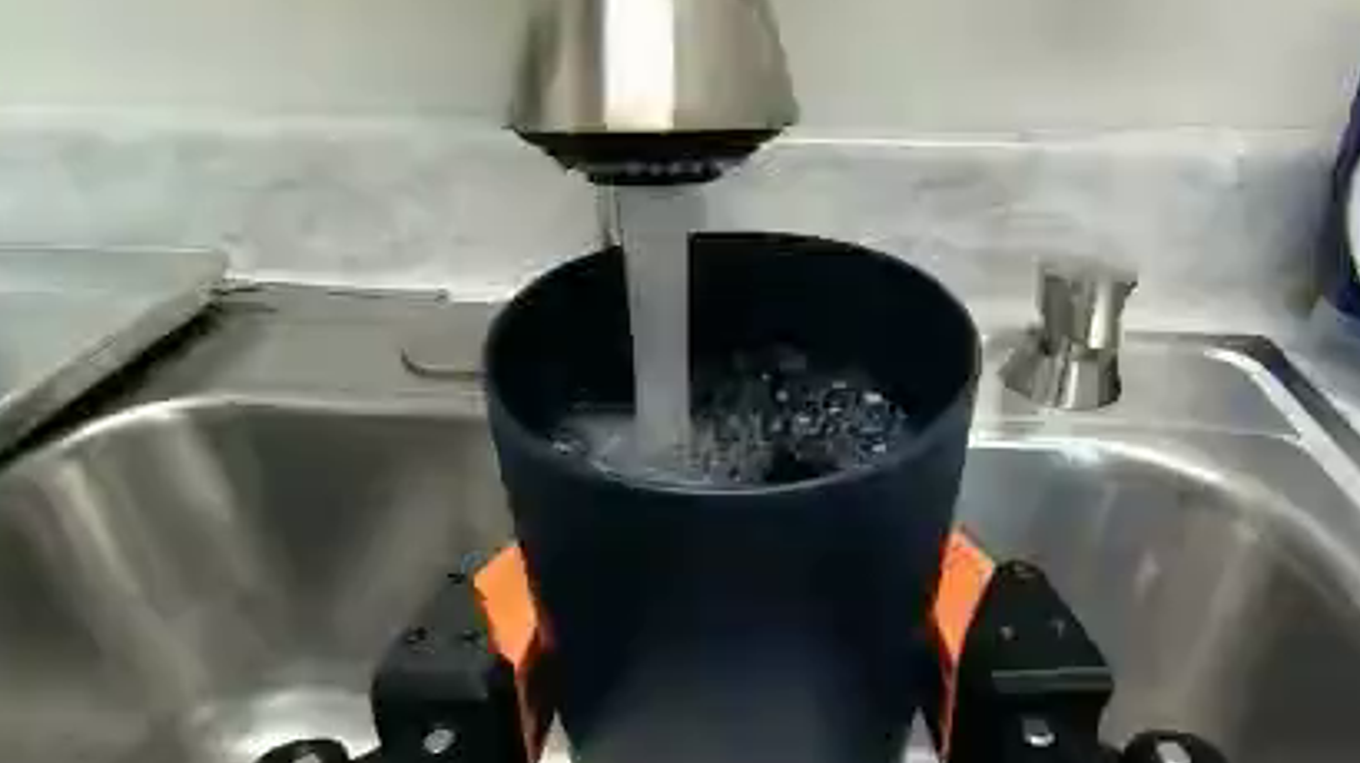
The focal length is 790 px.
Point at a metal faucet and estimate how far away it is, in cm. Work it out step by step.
Pixel: (1066, 363)
Endpoints: (1057, 405), (1078, 260)
Apparent span = √((1078 − 1057)² + (405 − 260)²) = 147 px
Actual span ≈ 6.3 cm
Depth = focal length × actual span ÷ apparent span = 790 × 6.3 ÷ 147 = 33.9 cm
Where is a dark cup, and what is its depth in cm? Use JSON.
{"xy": [741, 628], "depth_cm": 9.5}
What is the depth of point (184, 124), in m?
0.449
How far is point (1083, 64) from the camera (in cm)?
39.0
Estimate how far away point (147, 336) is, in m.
0.395
